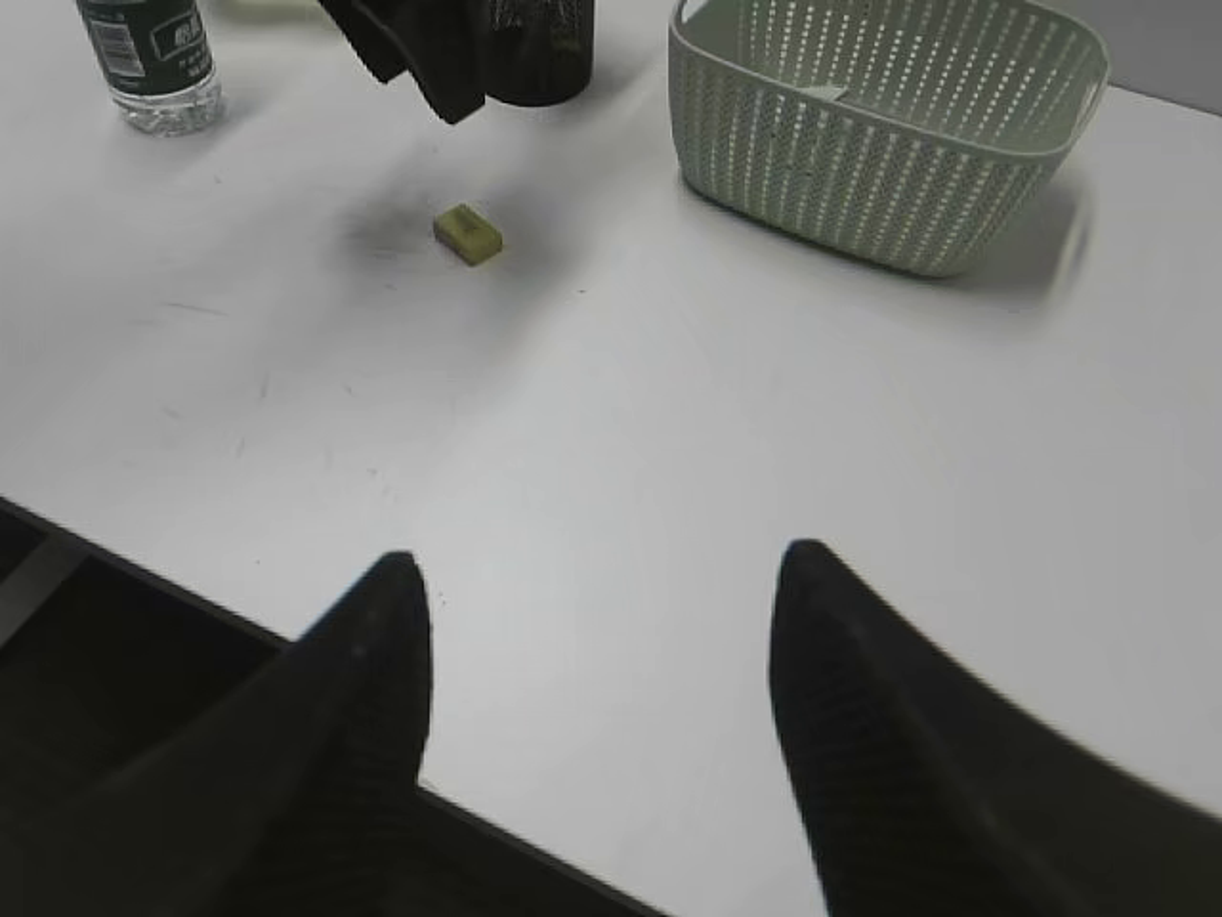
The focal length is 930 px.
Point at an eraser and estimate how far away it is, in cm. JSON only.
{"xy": [466, 232], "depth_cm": 48.2}
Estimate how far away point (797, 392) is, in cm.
43.9
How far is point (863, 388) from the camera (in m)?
0.442
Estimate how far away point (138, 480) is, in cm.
39.4
